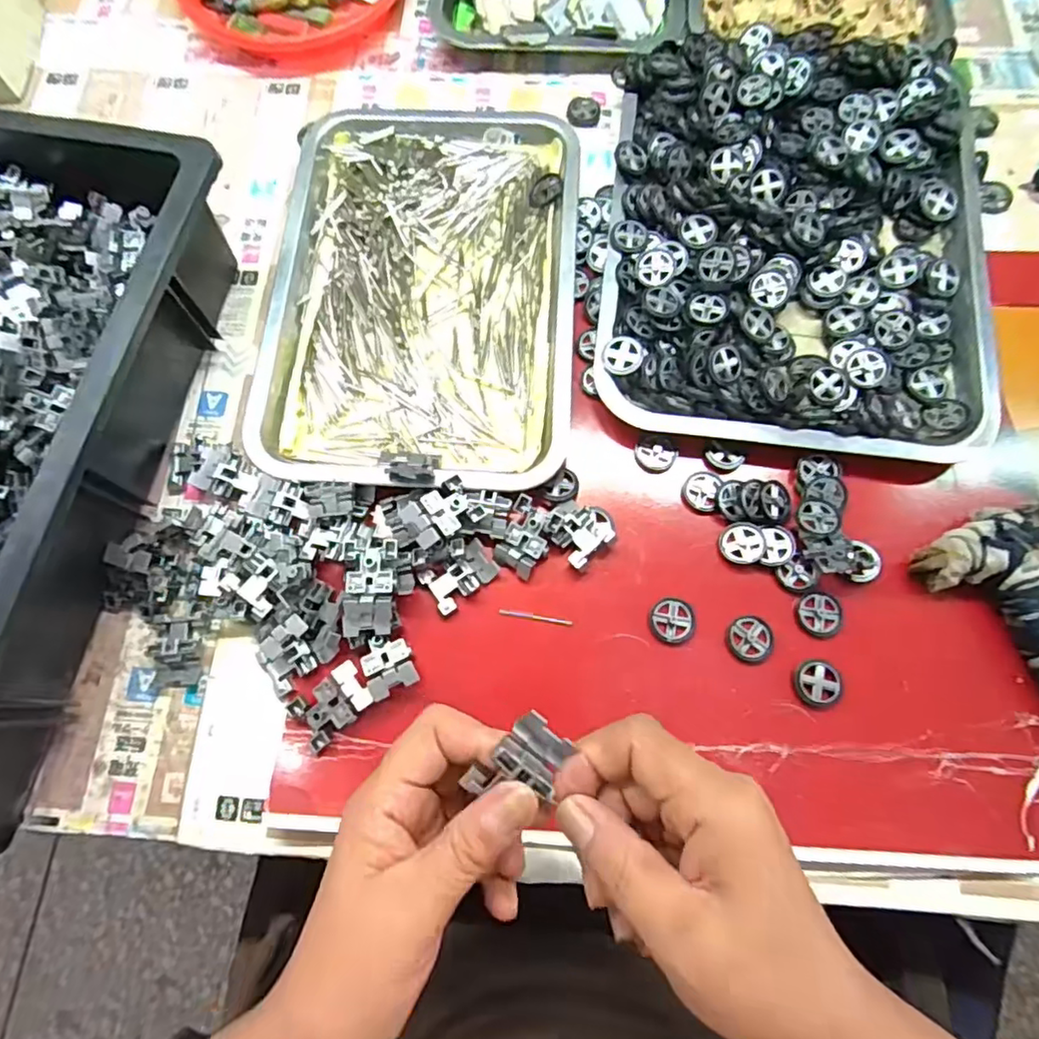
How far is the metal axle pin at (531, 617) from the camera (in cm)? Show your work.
Opposite edges: (498, 612), (573, 624)
Real span ≈ 4.6 cm
Span in the image = √((573 - 498)² + (624 - 612)²) = 76 px
Focal length ≈ 610 px
Depth = focal length · real span / span in the image = 610 · 4.6 / 76 = 36.9 cm
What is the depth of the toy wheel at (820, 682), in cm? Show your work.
Opposite edges: (792, 684), (843, 684)
Real span ≈ 3.0 cm
Span in the image = 843 - 792 = 51 px
Depth = focal length · real span / span in the image = 610 · 3.0 / 51 = 35.9 cm
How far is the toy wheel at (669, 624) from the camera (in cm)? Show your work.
Opposite edges: (671, 597), (671, 646)
Real span ≈ 3.0 cm
Span in the image = 646 - 597 = 49 px
Depth = focal length · real span / span in the image = 610 · 3.0 / 49 = 37.3 cm
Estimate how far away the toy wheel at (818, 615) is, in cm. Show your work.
Opposite edges: (795, 615), (842, 615)
Real span ≈ 2.9 cm
Span in the image = 842 - 795 = 47 px
Depth = focal length · real span / span in the image = 610 · 2.9 / 47 = 37.6 cm
